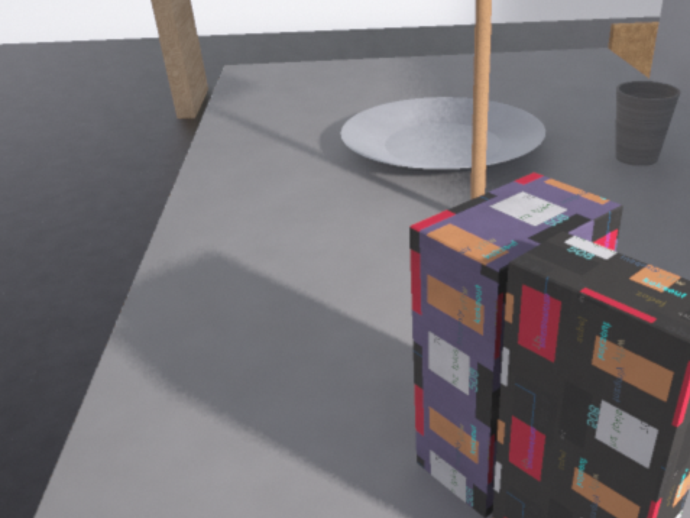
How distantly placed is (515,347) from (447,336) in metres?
0.056

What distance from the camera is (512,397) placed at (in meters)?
0.316

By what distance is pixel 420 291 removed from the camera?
0.358 metres

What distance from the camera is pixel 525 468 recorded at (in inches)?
12.91

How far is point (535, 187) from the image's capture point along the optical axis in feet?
1.228

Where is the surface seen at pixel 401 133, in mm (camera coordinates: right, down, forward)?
(79, -168, 942)

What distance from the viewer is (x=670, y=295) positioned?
0.831 ft

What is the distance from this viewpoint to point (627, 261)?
278 mm

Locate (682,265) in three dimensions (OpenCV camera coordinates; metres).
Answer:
(0.315, 0.005, 0.610)

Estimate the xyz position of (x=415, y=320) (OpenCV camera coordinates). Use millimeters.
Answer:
(39, 34, 371)

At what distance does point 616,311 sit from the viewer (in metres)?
0.249

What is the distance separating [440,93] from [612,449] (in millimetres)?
893

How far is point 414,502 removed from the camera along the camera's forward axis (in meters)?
0.403

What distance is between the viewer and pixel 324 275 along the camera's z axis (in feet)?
2.112
